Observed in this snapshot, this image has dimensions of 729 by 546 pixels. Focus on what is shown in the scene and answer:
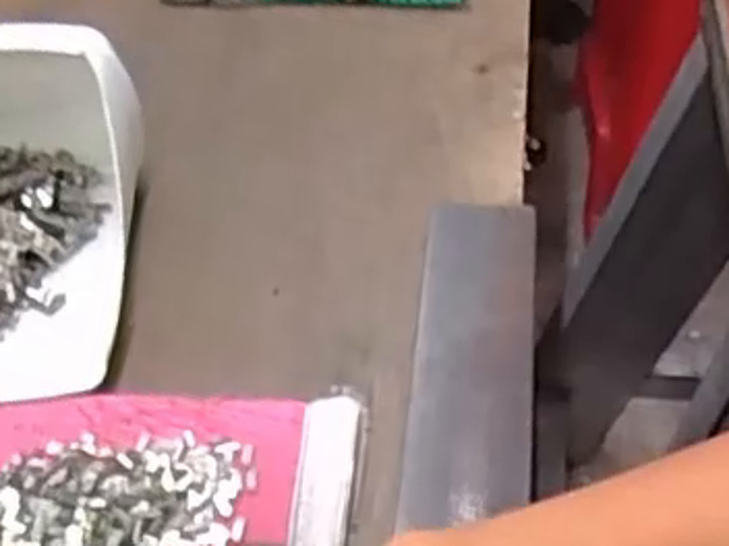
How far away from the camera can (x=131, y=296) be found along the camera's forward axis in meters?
0.518

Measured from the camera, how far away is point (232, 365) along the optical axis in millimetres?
501

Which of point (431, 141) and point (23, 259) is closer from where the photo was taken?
point (23, 259)

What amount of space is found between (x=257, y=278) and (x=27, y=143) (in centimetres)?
15.5

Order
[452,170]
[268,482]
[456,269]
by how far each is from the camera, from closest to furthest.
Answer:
[268,482]
[456,269]
[452,170]

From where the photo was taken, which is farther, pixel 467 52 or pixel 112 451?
pixel 467 52

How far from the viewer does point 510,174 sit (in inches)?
22.68

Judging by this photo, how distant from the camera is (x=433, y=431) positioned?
47.0 cm

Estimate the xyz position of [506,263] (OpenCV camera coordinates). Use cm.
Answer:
(6.3, -0.4, 52.6)

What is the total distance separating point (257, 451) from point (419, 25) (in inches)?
12.10

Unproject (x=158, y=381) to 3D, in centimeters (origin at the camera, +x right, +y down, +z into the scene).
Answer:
(-8.6, 4.5, 49.0)

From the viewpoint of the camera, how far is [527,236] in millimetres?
537

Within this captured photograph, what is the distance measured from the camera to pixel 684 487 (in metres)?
0.374

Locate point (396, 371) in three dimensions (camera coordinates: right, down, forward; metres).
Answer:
(0.013, 0.041, 0.495)

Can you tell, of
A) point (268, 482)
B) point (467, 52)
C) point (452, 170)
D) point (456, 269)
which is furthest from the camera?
point (467, 52)

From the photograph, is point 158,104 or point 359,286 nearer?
point 359,286

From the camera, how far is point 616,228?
960 mm

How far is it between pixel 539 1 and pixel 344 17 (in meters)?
1.237

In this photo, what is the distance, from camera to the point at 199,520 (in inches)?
17.16

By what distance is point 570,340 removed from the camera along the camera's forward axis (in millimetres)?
1077

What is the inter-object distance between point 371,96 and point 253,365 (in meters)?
0.188

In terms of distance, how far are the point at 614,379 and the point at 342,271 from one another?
25.27 inches

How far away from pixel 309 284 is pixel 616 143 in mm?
990
